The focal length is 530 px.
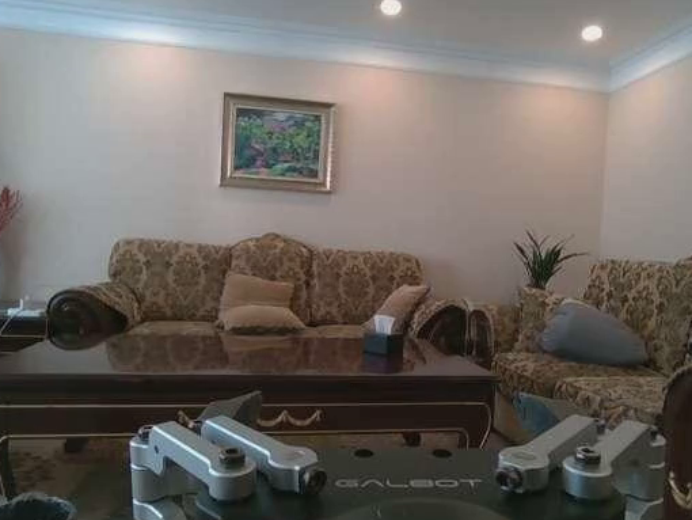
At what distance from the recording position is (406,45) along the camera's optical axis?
13.079 ft

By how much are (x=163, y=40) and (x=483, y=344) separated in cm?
295.3

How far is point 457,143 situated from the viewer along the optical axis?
4054 mm

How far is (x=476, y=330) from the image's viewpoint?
299.3cm

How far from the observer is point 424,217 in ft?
13.15

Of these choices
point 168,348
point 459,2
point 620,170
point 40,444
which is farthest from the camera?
point 620,170

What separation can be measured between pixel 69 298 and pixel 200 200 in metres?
1.26

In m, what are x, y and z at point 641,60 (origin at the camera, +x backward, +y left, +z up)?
(-3.867, -2.175, 1.470)

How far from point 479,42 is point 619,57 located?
111.6cm

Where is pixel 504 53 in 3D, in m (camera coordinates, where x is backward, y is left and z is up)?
(-4.090, -1.217, 1.585)

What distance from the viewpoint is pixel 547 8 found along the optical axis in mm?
3384

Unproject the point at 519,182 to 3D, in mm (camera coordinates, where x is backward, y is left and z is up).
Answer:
(-4122, -1351, 602)

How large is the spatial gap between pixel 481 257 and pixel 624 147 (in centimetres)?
138.7

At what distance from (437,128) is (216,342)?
253.6cm

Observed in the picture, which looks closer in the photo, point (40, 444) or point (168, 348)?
point (168, 348)

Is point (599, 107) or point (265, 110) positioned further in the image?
point (599, 107)

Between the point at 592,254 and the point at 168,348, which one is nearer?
the point at 168,348

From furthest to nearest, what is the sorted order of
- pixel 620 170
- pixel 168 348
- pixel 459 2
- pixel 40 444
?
pixel 620 170 > pixel 459 2 > pixel 40 444 > pixel 168 348

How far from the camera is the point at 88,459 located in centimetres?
222.6

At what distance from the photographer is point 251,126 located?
3821 millimetres

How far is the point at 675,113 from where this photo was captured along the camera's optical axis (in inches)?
139.34

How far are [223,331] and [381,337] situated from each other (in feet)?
4.02

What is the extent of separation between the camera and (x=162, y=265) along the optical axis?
344.4 centimetres
